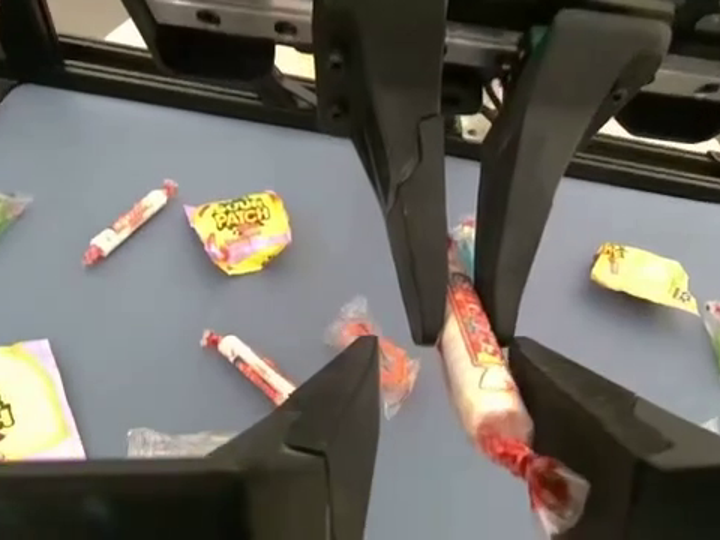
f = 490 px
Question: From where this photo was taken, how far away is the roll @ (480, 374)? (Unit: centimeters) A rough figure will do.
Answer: about 9 cm

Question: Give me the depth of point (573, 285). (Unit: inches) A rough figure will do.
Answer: about 14 in

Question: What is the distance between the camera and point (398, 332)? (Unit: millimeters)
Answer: about 307 mm

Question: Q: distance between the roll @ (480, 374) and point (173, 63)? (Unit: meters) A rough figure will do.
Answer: about 0.13 m

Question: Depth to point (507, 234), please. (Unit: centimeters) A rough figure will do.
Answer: about 11 cm

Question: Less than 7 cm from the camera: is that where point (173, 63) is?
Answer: no

